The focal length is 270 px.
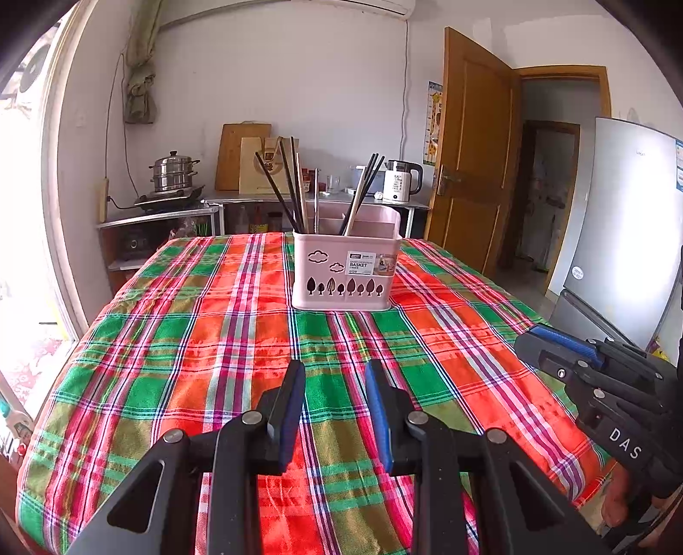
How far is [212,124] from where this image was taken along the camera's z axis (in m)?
1.32

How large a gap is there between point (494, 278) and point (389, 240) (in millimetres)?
2700

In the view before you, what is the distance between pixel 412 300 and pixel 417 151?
167.7cm

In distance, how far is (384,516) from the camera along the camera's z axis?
12.5cm

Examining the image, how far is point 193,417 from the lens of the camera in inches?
7.16

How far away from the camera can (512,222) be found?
280.3 centimetres

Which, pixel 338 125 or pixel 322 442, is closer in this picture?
pixel 322 442

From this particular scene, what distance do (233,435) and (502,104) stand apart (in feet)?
6.88

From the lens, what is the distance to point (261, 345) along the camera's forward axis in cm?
28.8

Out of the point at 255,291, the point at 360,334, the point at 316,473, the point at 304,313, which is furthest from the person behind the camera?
the point at 255,291

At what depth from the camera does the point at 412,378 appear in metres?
0.26

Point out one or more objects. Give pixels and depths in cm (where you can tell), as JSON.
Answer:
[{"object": "pink utensil basket", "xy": [344, 273], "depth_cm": 36.0}, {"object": "steamer pot", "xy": [173, 171], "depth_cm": 111.2}, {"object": "counter", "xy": [254, 199], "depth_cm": 116.1}, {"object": "wooden door", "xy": [474, 161], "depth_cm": 139.5}, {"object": "white kettle", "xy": [400, 182], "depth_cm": 131.7}, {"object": "fridge", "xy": [624, 230]}]

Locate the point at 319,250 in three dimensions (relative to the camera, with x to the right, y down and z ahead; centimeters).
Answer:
(-2.9, -3.5, 34.2)

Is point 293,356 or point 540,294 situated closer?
point 293,356

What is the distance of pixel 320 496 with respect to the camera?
0.459 ft

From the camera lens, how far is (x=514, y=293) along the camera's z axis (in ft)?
7.47

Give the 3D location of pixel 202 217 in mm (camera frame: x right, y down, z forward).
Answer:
(-688, -313, 1173)

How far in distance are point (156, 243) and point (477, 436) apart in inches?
61.92
